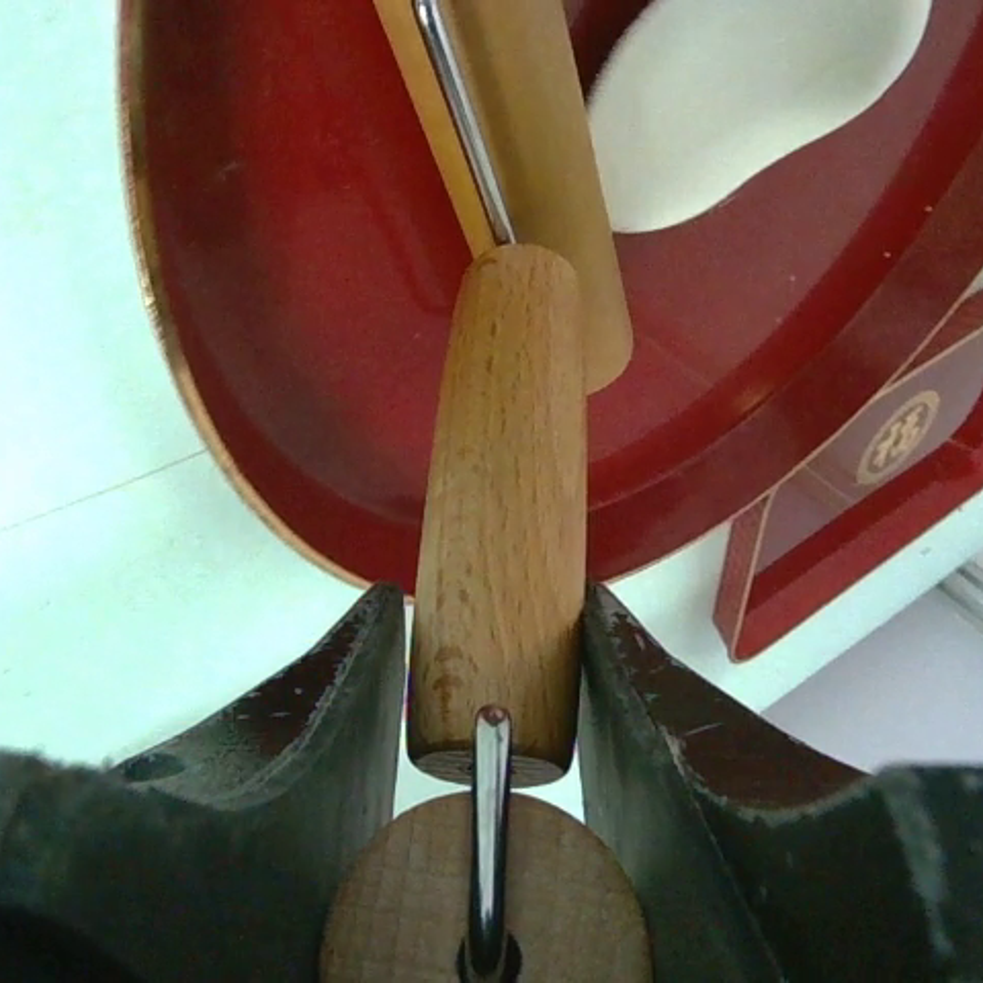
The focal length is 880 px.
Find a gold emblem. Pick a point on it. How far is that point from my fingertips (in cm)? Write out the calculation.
Where the fingertips would meet: at (485, 596), depth ≈ 14.9 cm
Gold emblem: at (906, 429), depth ≈ 42.8 cm
Forward = object depth − fingertip depth = 42.8 − 14.9 = 27.9 cm
Right of the fingertips ≈ 20.4 cm
Down from the fingertips ≈ -4.9 cm
Total distance = √(forward² + right² + down²) = √(27.9² + 20.4² + (-4.9)²) = 34.9 cm
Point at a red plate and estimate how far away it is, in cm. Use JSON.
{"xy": [791, 295], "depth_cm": 29.8}
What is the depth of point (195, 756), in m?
0.075
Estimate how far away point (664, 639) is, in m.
0.428
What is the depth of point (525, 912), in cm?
8.5
